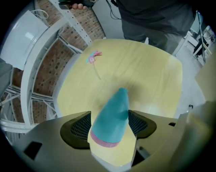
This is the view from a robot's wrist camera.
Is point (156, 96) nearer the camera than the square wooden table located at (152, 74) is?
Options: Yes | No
Yes
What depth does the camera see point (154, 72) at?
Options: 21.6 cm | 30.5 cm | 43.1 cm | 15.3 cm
15.3 cm
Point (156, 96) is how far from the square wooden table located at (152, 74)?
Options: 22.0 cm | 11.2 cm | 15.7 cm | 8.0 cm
8.0 cm
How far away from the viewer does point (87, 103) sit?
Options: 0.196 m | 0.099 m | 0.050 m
0.196 m
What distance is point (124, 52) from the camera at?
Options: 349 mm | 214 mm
214 mm
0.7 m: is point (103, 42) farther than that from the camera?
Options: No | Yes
No
